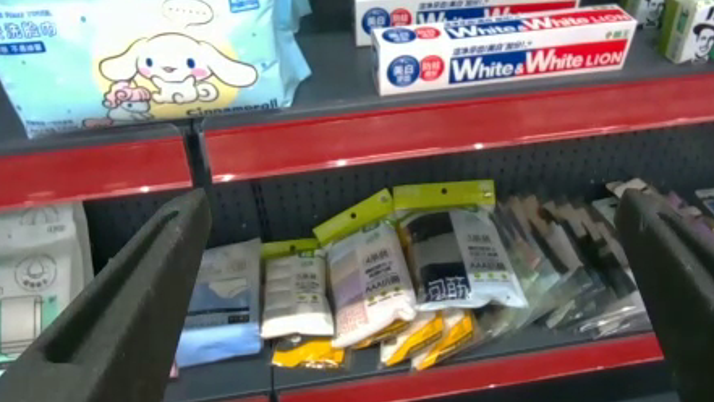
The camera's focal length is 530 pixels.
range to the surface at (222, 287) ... 29.4 in
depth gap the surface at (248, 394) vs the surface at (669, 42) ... 8.8 in
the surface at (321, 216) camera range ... 33.1 in
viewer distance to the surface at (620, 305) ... 27.5 in
